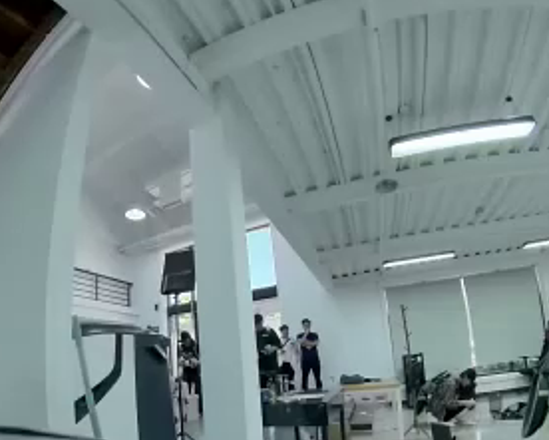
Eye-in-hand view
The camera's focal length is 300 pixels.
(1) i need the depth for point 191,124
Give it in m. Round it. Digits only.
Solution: 1.98
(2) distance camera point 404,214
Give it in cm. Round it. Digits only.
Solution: 415
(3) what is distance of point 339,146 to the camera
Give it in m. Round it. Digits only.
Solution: 2.84
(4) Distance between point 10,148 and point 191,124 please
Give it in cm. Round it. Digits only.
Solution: 108
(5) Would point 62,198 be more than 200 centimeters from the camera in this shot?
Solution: no
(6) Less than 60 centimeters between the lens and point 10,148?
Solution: no
